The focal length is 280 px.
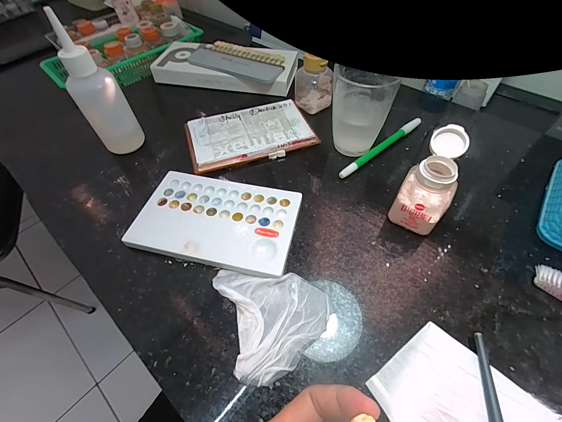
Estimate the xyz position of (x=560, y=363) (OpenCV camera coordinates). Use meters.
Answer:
(0.200, 0.109, 0.198)

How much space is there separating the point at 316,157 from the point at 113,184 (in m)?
0.235

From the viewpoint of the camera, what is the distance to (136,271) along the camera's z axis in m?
0.249

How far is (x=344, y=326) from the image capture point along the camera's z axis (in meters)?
0.218

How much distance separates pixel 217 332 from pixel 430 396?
0.156m

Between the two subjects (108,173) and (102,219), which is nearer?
(102,219)

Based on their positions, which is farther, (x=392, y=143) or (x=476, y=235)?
(x=392, y=143)

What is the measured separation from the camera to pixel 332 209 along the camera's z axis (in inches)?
11.24

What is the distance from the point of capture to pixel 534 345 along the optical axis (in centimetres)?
20.5

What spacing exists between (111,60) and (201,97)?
0.867 ft

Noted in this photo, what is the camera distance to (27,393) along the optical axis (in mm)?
1064

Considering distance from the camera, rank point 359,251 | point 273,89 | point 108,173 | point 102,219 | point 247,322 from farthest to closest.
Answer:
point 273,89 > point 108,173 > point 102,219 > point 359,251 > point 247,322

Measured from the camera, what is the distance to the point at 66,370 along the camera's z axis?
114.1 cm

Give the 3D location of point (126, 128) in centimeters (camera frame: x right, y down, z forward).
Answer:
(-17.8, -9.6, 32.0)

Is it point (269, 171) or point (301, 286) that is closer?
point (301, 286)

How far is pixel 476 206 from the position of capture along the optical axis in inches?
11.06

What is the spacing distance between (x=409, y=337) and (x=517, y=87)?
17.68 inches

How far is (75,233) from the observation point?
27.4 centimetres

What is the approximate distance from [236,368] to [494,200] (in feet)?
0.965

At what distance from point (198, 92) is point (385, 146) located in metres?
0.288

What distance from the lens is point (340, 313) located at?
22.4cm

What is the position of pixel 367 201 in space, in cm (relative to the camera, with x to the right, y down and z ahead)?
(9.0, -1.0, 29.0)

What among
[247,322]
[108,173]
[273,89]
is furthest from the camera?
[273,89]
